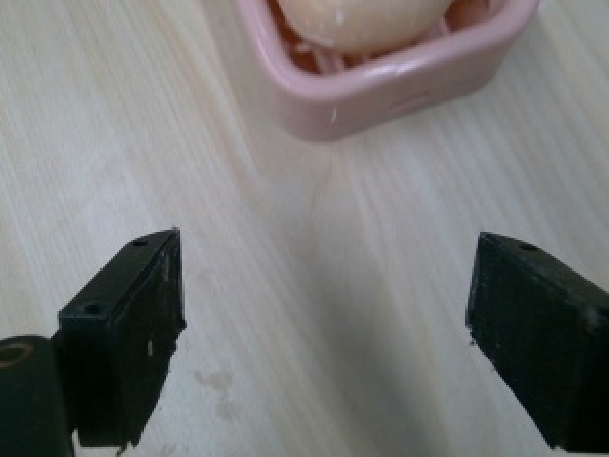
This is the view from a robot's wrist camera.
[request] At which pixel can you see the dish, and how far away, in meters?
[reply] (x=382, y=76), 0.126 metres
